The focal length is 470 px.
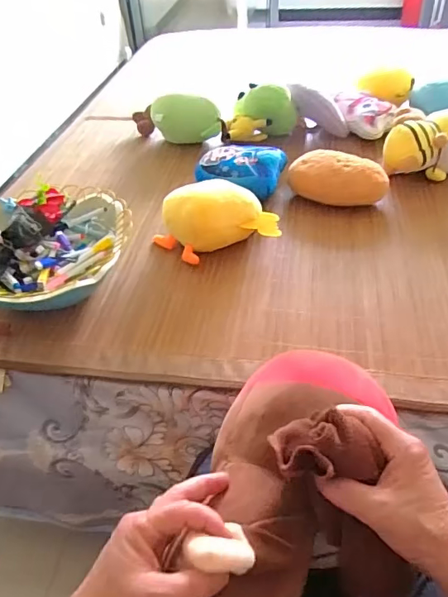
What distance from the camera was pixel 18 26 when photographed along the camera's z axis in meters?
2.093

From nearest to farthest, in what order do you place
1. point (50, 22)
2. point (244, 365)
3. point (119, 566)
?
point (119, 566) → point (244, 365) → point (50, 22)

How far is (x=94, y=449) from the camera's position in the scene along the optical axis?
2.310 feet

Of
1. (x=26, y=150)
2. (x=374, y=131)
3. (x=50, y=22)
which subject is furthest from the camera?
(x=50, y=22)

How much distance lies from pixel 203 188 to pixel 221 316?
24.0 cm

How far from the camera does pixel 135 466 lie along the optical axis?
0.710 meters

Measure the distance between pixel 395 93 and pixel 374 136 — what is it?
0.204 metres

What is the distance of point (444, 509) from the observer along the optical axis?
1.069 feet

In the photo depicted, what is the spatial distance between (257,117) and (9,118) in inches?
53.20

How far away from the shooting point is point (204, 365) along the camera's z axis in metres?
0.682

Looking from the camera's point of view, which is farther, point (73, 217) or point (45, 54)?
point (45, 54)

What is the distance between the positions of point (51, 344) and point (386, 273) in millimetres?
564

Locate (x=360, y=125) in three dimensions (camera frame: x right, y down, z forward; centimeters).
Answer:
(33.8, -42.8, 116.8)

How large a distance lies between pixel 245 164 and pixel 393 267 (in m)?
0.363

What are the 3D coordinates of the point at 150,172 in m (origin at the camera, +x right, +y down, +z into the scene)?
(-0.175, -0.302, 1.133)

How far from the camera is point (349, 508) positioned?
348 mm

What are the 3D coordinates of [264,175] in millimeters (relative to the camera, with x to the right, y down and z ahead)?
(82, -247, 953)

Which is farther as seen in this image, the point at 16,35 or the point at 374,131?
the point at 16,35

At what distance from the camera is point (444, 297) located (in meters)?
0.768

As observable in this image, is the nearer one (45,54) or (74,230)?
(74,230)

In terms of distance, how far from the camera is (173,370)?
676 mm

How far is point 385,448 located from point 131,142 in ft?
3.569

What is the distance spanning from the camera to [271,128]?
1.185 metres
